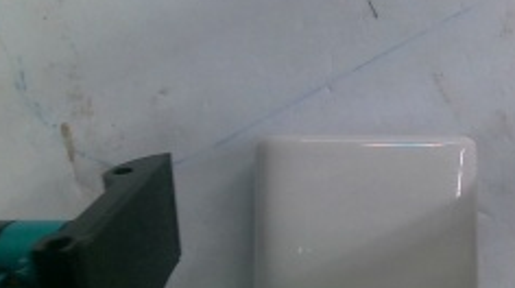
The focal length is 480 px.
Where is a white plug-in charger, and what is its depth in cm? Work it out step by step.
Pixel: (365, 265)
Endpoints: (256, 283), (474, 283)
Apparent size = 474 - 256 = 218 px
Actual size ≈ 4.6 cm
Depth = focal length * actual size / apparent size = 480 * 4.6 / 218 = 10.1 cm
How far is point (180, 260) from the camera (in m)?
0.121
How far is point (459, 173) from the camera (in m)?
0.101
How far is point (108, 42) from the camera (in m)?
0.124
